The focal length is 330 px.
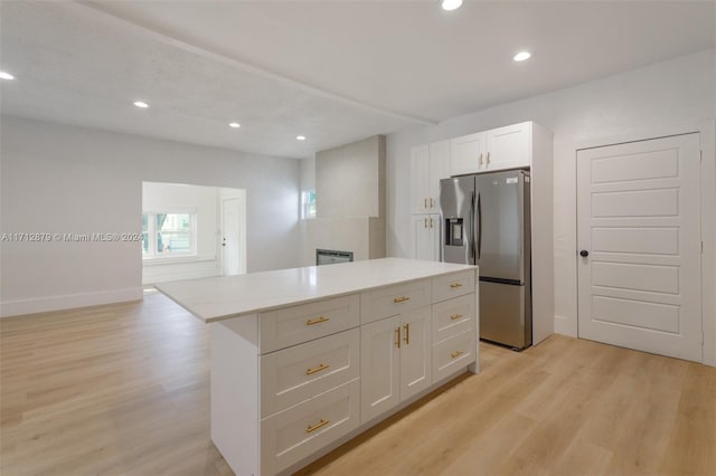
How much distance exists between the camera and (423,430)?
6.34 ft

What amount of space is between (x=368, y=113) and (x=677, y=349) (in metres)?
4.02

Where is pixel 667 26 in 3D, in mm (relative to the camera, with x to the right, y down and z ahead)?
(2300, -1576, 2434)

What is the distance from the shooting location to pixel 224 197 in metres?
8.05

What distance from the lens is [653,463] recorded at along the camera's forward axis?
1.67m

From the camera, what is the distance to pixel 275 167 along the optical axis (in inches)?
278

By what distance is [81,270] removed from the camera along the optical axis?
488cm

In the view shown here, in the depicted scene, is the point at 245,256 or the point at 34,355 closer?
the point at 34,355

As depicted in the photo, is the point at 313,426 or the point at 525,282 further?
the point at 525,282

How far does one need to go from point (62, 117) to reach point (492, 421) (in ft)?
20.0

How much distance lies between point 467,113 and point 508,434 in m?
3.76

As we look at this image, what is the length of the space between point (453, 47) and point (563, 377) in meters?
2.83

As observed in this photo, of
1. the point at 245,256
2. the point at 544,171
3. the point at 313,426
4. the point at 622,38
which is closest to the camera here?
the point at 313,426

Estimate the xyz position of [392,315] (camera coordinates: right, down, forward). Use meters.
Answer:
(0.21, 0.47, 1.98)

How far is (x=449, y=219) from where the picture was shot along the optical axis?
3.71 meters

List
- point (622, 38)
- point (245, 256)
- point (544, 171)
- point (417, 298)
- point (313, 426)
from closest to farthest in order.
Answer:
point (313, 426)
point (417, 298)
point (622, 38)
point (544, 171)
point (245, 256)

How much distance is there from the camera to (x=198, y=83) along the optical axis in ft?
11.0

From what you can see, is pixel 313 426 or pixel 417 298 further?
pixel 417 298

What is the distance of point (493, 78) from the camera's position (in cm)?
330

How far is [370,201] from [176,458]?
4.33 meters

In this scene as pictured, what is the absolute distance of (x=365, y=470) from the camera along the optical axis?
1612mm

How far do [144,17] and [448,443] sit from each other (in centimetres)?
343

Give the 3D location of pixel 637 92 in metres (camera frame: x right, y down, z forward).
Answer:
(2.64, -1.38, 3.10)
